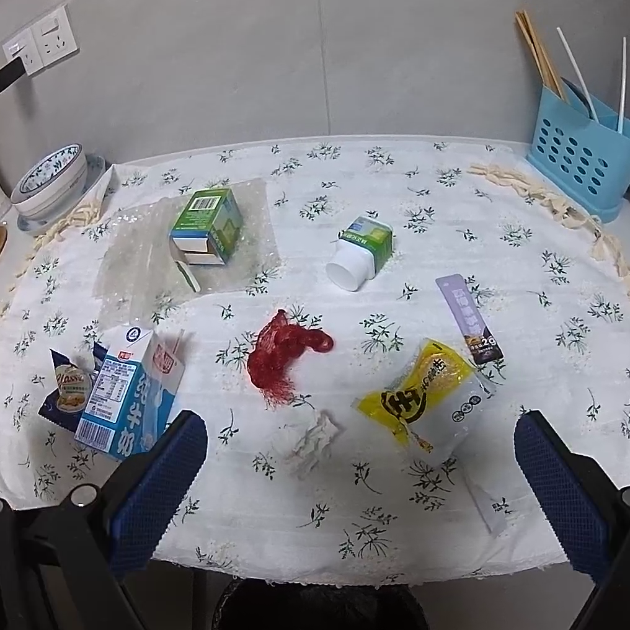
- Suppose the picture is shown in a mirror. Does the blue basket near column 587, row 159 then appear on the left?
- Yes.
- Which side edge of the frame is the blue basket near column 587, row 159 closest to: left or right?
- Right.
